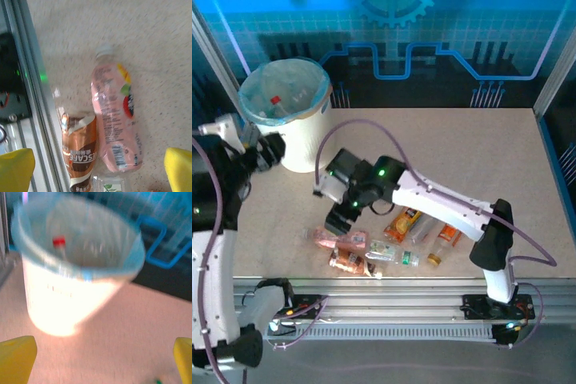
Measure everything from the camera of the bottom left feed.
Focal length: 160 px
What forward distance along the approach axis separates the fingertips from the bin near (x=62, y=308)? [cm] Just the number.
20.2
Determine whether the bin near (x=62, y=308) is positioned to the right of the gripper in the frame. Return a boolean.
False
